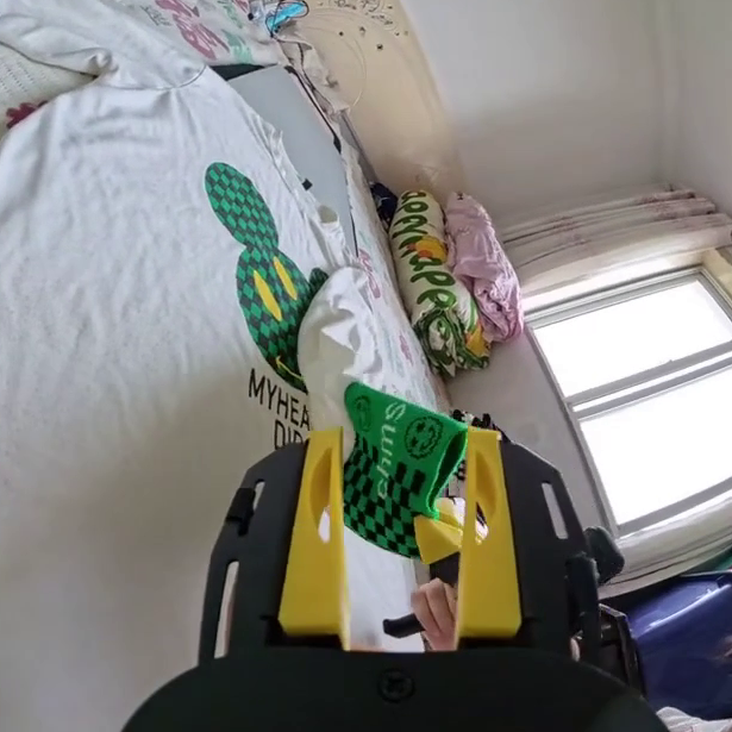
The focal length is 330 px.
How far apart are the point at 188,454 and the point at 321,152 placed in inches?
59.09

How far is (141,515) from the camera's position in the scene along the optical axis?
8.04 inches

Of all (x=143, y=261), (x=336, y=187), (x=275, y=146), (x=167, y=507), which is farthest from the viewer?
(x=336, y=187)

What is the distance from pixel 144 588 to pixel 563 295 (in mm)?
3547

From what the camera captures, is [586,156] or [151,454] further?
[586,156]

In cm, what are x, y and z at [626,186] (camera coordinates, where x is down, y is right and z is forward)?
(-227.1, 290.9, 289.4)

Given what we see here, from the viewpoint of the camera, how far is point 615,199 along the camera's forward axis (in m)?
2.886

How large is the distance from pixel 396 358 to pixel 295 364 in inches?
32.45

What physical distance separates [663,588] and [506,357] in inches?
79.66

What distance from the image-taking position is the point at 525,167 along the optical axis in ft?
9.703

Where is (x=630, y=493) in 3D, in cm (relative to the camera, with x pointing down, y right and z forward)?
(89.3, 199.2, 188.4)

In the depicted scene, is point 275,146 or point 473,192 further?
point 473,192

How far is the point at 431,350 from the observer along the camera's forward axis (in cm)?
237.8

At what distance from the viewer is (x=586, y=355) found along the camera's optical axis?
2.658 m

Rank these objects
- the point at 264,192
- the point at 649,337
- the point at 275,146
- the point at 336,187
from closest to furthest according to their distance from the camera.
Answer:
the point at 264,192, the point at 275,146, the point at 336,187, the point at 649,337

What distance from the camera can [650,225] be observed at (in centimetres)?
248.4

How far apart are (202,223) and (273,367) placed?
0.223 meters

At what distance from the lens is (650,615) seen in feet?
2.660

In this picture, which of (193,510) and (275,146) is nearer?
(193,510)

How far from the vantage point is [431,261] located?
2.262 meters

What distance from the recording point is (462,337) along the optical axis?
2352mm

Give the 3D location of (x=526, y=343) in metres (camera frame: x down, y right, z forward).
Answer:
(-0.223, 1.332, 2.603)

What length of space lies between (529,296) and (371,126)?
2152mm
